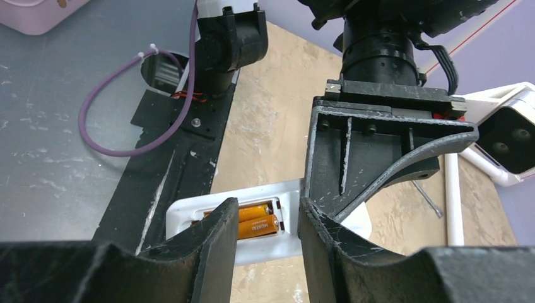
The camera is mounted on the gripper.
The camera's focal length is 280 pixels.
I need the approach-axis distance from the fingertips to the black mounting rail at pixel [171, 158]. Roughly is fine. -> It's 17 cm.
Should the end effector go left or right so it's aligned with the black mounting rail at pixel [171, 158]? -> Left, that's it.
